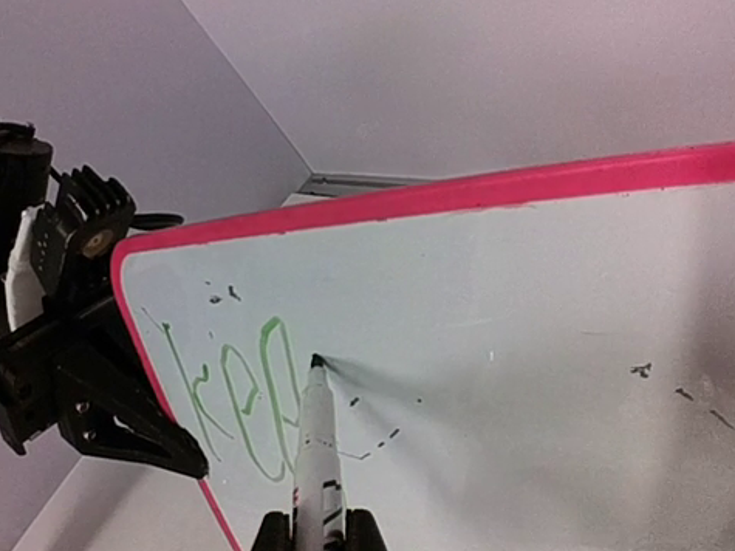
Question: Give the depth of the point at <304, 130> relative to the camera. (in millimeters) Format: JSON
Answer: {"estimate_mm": 719}

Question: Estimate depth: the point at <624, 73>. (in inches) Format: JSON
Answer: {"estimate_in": 15.0}

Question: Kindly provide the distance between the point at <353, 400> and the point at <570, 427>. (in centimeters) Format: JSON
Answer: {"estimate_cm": 6.1}

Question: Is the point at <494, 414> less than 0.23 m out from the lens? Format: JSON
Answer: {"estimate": true}

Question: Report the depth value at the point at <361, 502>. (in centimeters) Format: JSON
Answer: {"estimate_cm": 16.0}

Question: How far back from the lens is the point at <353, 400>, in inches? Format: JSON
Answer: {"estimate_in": 5.6}

